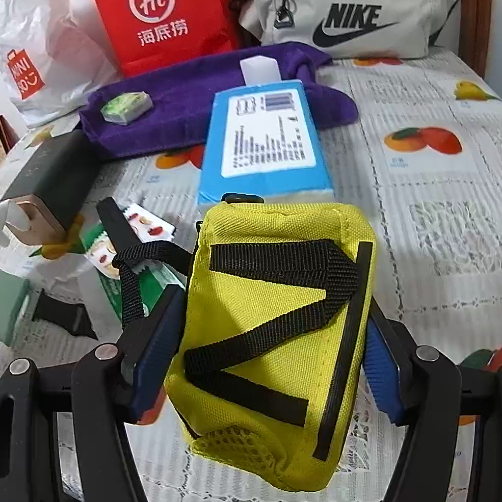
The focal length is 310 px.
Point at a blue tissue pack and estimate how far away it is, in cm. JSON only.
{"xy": [261, 149], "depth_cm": 22.0}
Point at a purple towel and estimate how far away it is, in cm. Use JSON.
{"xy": [182, 89], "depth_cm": 45.8}
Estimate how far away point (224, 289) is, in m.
0.114
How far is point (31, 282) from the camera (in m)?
0.241
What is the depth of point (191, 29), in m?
0.456
